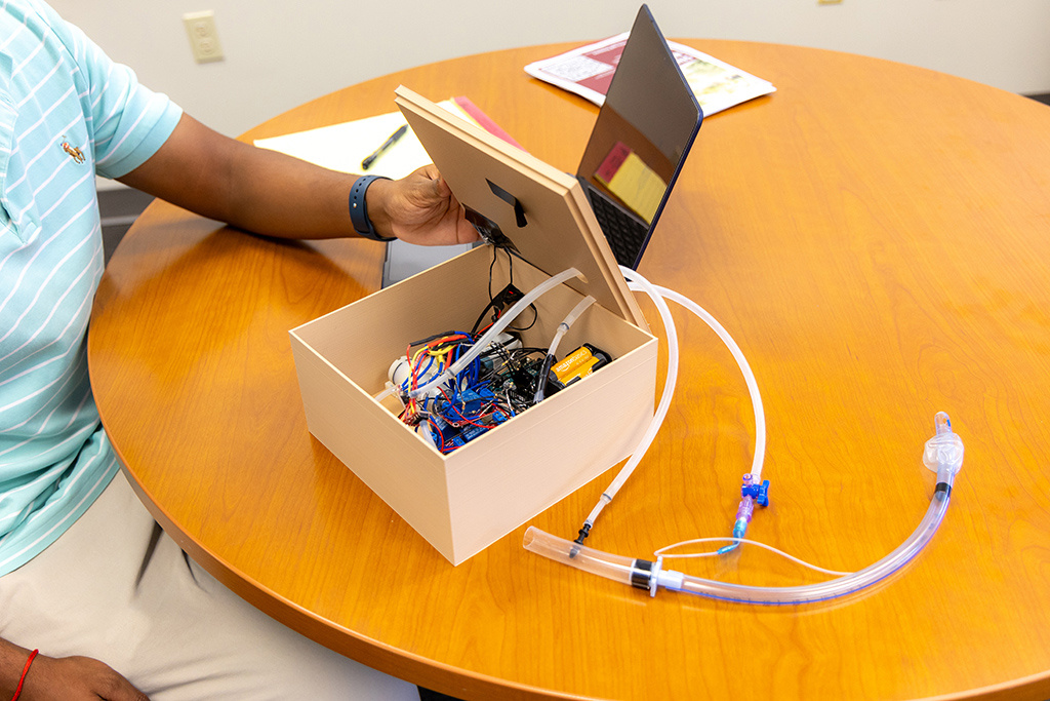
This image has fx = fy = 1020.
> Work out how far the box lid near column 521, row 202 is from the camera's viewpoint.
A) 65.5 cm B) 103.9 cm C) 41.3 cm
A
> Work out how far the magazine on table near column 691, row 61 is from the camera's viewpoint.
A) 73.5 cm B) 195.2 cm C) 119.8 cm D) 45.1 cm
C
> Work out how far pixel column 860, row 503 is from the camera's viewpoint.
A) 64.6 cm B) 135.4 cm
A
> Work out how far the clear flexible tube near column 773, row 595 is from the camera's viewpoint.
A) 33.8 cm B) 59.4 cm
B
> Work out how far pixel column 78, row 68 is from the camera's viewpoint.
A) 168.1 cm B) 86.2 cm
B
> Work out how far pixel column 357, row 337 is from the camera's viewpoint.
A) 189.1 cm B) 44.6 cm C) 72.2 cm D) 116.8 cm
C
